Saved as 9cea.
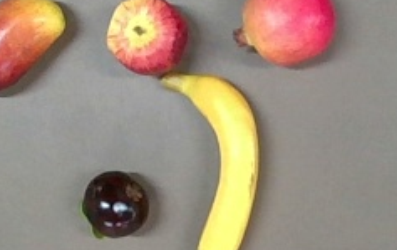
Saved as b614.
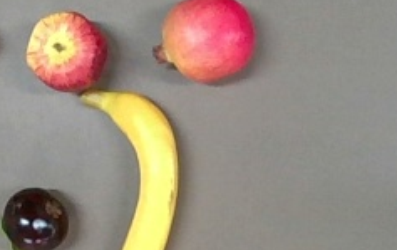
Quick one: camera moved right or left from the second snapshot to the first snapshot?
left
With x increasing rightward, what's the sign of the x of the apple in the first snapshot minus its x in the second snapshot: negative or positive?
positive
